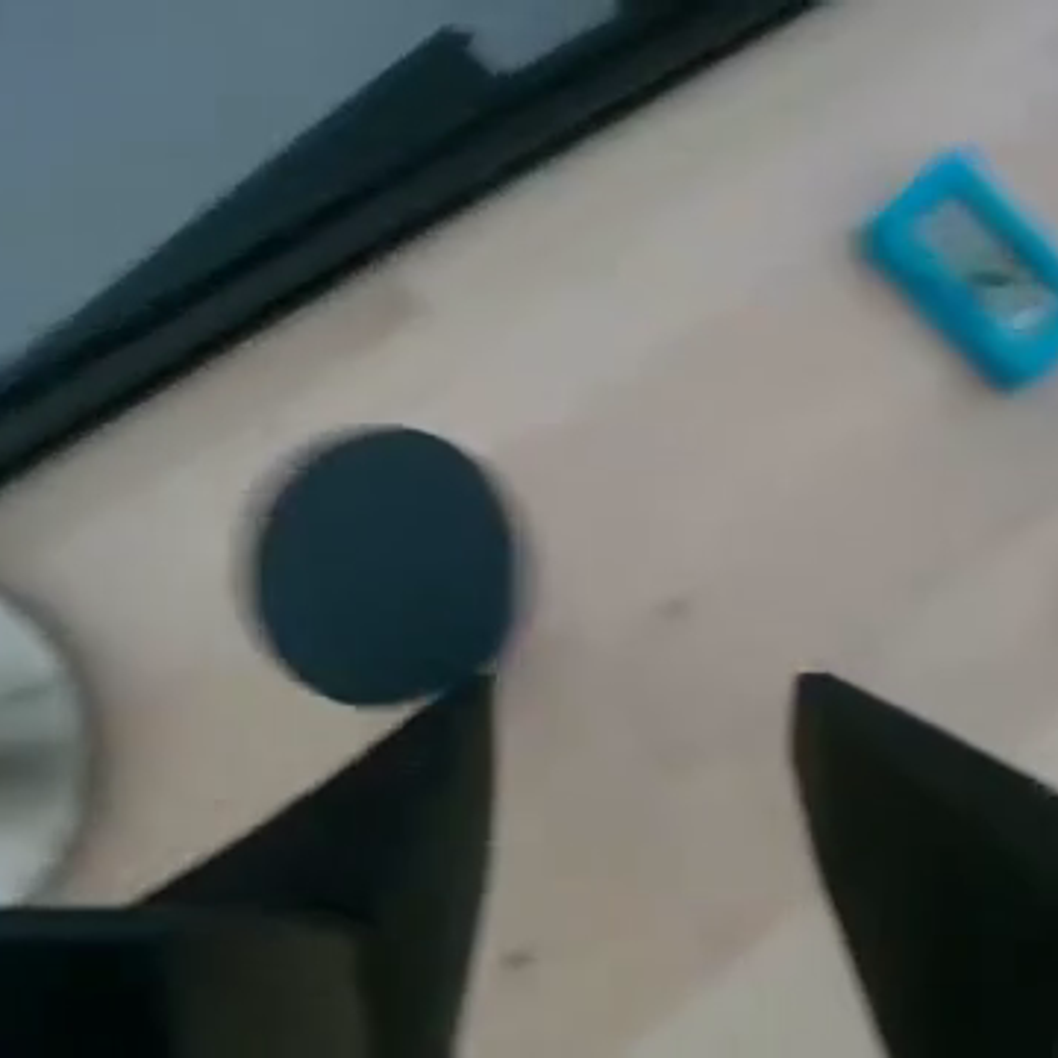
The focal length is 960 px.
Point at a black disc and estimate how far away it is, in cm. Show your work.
Location: (383, 542)
Edge pixels: (386, 430), (386, 703)
Apparent size = 703 − 430 = 273 px
True size ≈ 4.3 cm
Depth = focal length × true size / apparent size = 960 × 4.3 / 273 = 15.1 cm
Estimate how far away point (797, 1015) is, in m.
0.235
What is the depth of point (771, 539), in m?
0.254
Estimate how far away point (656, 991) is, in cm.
23.4
